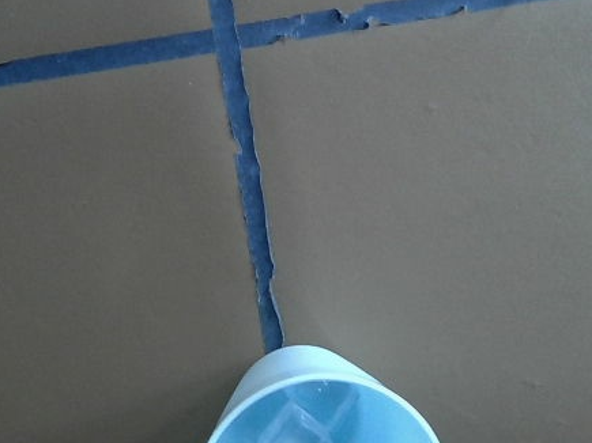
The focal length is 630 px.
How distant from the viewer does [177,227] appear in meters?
0.260

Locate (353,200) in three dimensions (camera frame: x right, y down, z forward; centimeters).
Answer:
(2.4, -0.9, 26.4)

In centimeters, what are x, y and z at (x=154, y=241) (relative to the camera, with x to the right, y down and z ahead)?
(-5.9, 0.8, 26.0)

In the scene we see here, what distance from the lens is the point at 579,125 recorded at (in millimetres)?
268

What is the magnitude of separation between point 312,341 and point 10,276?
129mm

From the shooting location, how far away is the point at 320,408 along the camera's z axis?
26.2 cm

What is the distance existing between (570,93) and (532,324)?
0.324 feet

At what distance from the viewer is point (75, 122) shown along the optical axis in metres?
0.256

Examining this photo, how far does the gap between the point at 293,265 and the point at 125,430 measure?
0.327 feet

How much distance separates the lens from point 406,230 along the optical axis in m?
0.266

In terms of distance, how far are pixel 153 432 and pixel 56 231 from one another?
3.70 inches

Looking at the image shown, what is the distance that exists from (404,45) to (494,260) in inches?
3.84

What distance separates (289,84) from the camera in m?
0.260

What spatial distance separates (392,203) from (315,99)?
5.4cm

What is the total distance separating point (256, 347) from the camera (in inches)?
10.41

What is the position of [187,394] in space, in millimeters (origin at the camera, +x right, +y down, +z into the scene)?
(-46, 73, 264)

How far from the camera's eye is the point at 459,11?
0.263m

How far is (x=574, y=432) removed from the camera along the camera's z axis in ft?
0.898
